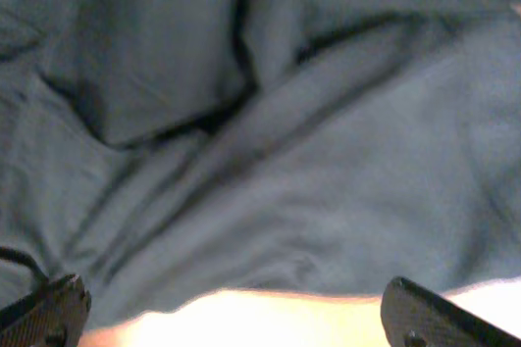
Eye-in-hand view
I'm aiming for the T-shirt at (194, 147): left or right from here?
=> left
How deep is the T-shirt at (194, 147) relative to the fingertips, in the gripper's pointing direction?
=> around 14.8 centimetres
